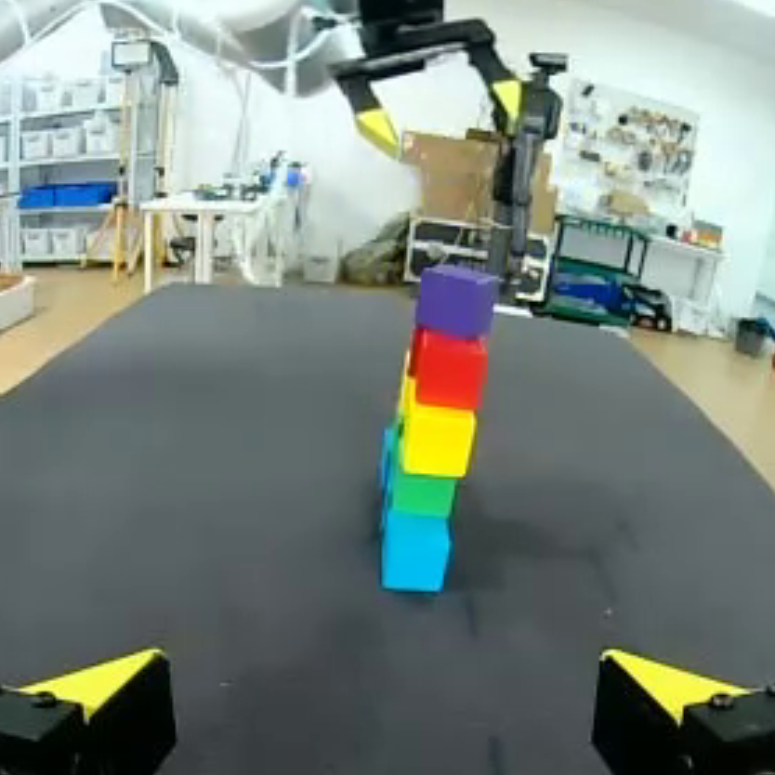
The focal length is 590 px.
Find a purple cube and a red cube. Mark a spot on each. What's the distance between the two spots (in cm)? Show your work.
Purple cube: pixel (458, 299), depth ≈ 27.0 cm
Red cube: pixel (447, 363), depth ≈ 26.9 cm
Offset in the image plane ≈ 3.2 cm
Depth offset = 27.0 - 26.9 = 0.1 cm
Total distance = √(offset in the image plane² + depth offset²) = √(3.2² + 0.1²) = 3.2 cm
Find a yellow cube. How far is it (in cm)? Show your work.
Pixel: (439, 433)
Edges: (403, 435), (472, 446)
Span in pixels = √((472 - 403)² + (446 - 435)²) = 70 px
True span ≈ 3.3 cm
Distance = focal length · true span / span in pixels = 590 · 3.3 / 70 = 27.8 cm
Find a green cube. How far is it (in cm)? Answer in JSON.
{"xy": [416, 494], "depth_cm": 28.8}
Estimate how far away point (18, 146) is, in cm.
355.3
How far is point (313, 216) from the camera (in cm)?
408.1
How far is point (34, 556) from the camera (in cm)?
26.9
